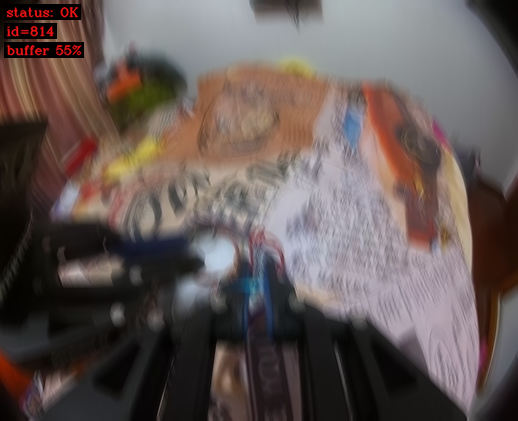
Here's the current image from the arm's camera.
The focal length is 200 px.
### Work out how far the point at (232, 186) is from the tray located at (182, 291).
about 0.130 metres

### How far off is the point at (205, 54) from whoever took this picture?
about 1.087 metres

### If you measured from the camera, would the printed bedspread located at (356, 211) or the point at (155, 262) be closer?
the point at (155, 262)

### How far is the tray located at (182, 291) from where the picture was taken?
about 0.145 metres

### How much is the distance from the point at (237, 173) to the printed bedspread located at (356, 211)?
about 0.154 metres

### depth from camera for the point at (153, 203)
about 0.256 metres

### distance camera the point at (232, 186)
about 0.228 metres

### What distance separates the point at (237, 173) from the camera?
about 0.259 metres

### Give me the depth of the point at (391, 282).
about 0.138 metres

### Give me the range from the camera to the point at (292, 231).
about 0.187 metres

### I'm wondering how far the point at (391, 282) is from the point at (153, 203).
about 0.295 metres

